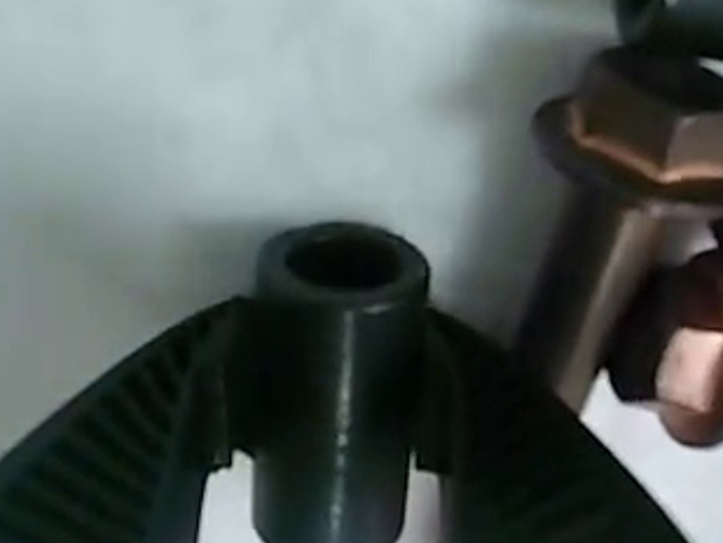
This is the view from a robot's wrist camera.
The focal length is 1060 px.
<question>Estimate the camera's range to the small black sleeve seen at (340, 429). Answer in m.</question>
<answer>~0.123 m</answer>
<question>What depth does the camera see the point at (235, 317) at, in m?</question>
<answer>~0.127 m</answer>
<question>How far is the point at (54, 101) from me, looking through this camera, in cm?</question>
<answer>~12.6 cm</answer>
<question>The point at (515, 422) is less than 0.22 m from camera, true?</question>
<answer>yes</answer>
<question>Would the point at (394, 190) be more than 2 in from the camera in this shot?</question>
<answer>yes</answer>
